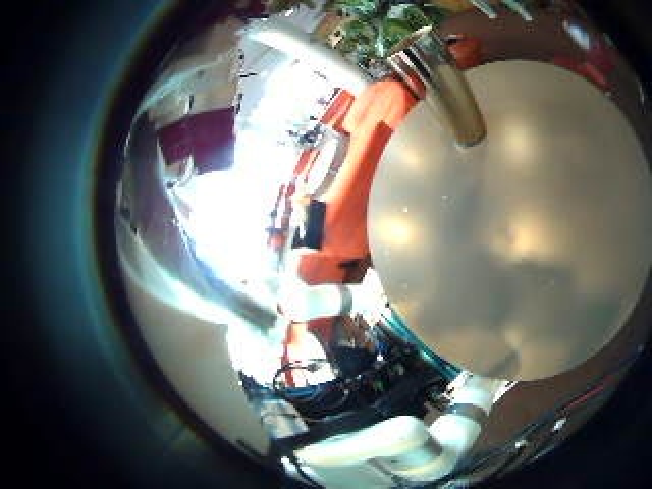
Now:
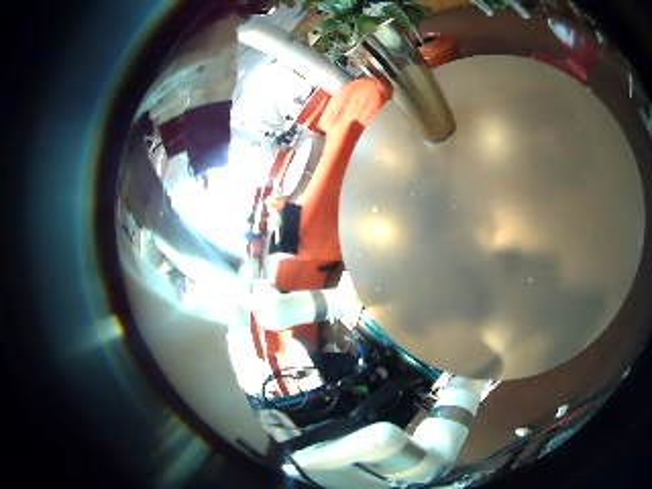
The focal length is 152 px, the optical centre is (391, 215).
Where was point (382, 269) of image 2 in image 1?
[409, 268]
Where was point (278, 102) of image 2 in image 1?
[301, 103]
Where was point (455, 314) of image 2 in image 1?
[478, 315]
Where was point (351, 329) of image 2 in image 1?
[372, 324]
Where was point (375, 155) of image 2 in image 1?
[407, 157]
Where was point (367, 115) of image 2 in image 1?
[393, 117]
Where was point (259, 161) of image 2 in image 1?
[283, 160]
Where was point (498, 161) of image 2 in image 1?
[524, 169]
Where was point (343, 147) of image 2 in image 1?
[369, 148]
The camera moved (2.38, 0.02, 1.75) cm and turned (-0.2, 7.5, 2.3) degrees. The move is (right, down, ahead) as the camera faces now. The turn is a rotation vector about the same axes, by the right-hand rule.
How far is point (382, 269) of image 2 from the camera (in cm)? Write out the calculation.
Match in image 1: (409, 268)
Lens distortion: small
Without the rotation = (409, 268) rotated by (0.2, -7.5, -2.3) degrees = (391, 267)
Shift in x = 391 − 382 = 9 px, too small to triangulate
Depth ≈ 36.0 cm
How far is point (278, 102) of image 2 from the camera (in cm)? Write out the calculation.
Match in image 1: (301, 103)
Lens distortion: too large to triangulate
Depth ≈ 332.9 cm
